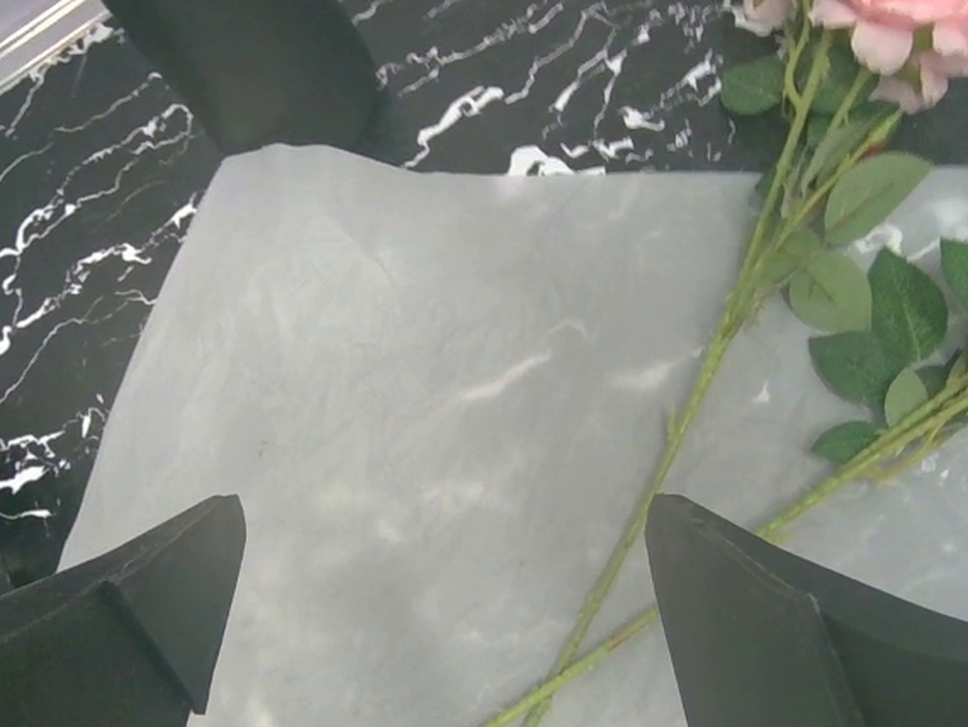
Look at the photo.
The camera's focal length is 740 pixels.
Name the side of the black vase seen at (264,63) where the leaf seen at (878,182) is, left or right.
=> Right.
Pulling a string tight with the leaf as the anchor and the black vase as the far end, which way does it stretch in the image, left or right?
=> Left.
